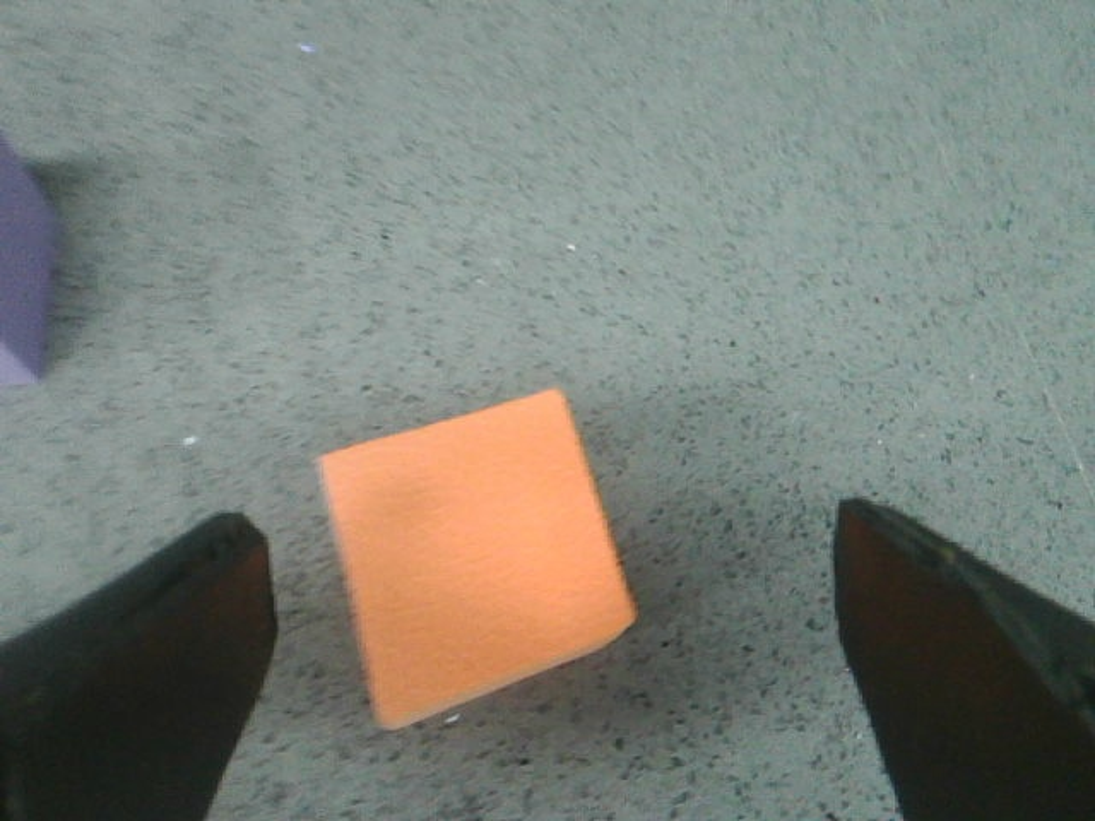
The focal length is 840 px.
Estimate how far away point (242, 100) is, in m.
0.29
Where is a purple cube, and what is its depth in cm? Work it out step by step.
Pixel: (28, 226)
Endpoints: (28, 173), (28, 382)
Span in pixels = 382 - 173 = 209 px
Actual span ~ 6.2 cm
Distance = focal length * actual span / span in pixels = 840 * 6.2 / 209 = 24.9 cm
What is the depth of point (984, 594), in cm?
8.7
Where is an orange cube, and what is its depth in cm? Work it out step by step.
Pixel: (485, 577)
Endpoints: (428, 426), (512, 681)
Span in pixels = sqrt((512 - 428)**2 + (681 - 426)**2) = 268 px
Actual span ~ 5.6 cm
Distance = focal length * actual span / span in pixels = 840 * 5.6 / 268 = 17.6 cm
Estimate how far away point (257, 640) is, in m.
0.11
